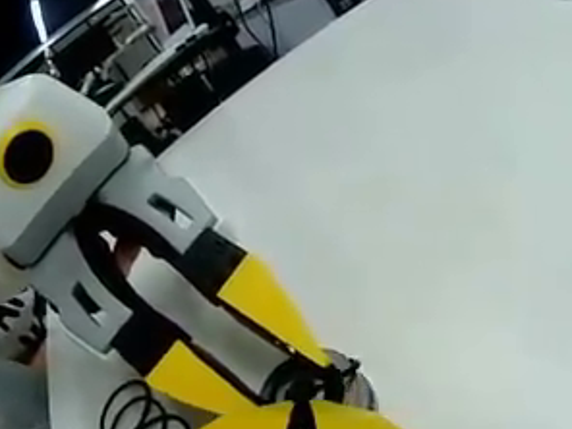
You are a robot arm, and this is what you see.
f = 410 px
relative depth pixel (x=393, y=84) wrt pixel (x=491, y=397):
22.9cm
distance from camera to pixel (x=58, y=387):
26.2cm
which nearer pixel (x=530, y=159) vs pixel (x=538, y=41):
Pixel (x=530, y=159)
